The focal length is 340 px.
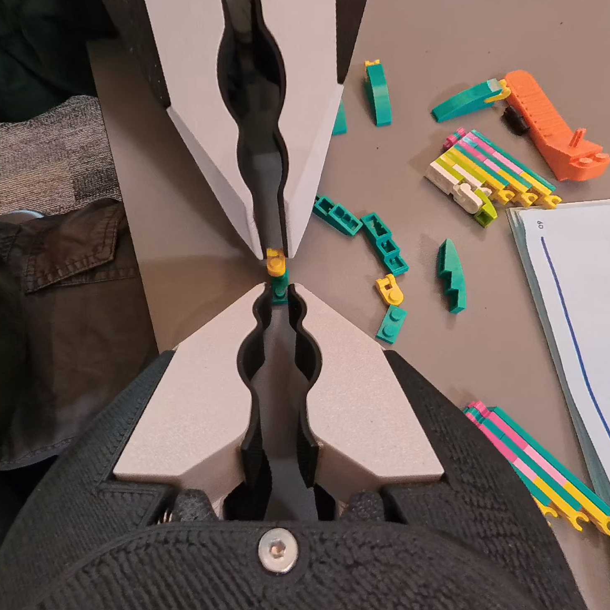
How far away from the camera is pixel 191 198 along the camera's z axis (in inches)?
6.74

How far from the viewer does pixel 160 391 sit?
7.9 cm

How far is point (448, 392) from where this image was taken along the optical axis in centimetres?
14.3

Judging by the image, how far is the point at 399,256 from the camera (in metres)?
0.16

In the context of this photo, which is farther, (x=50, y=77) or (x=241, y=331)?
(x=50, y=77)

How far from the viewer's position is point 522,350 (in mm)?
150

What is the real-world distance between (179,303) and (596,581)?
0.625 feet

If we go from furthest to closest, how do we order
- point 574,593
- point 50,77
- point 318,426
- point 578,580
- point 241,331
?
1. point 50,77
2. point 578,580
3. point 241,331
4. point 318,426
5. point 574,593

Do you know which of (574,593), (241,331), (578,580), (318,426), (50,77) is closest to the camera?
(574,593)

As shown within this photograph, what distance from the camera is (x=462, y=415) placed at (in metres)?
0.08

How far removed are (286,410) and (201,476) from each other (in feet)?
0.25

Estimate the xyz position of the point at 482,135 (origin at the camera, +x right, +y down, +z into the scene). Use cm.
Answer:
(9.2, -8.8, 18.7)

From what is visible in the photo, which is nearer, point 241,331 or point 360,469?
point 360,469

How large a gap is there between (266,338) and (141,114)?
0.15 metres

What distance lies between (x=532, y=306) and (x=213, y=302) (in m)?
0.14

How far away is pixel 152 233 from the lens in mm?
164

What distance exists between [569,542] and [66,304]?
30.1 cm

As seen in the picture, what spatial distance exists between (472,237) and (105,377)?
0.26m

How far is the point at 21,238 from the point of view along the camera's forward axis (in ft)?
0.82

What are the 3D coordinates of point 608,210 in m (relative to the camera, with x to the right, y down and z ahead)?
(0.139, -0.043, 0.168)

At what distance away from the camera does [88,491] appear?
0.189 ft

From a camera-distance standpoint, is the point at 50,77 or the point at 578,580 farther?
the point at 50,77

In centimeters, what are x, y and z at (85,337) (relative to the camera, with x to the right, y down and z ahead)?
(-16.2, 2.4, 23.4)
